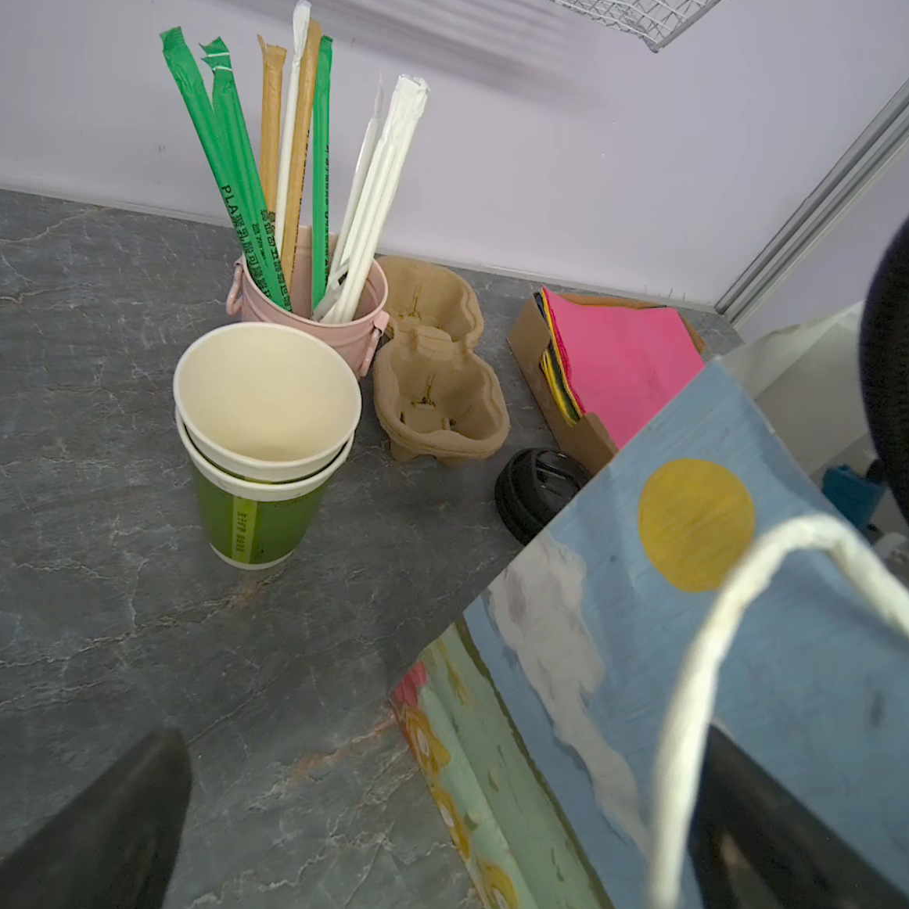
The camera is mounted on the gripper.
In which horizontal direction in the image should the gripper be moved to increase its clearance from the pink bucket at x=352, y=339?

Right

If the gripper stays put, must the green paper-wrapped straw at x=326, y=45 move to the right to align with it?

Yes

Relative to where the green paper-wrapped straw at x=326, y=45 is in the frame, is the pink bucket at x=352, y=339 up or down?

Down

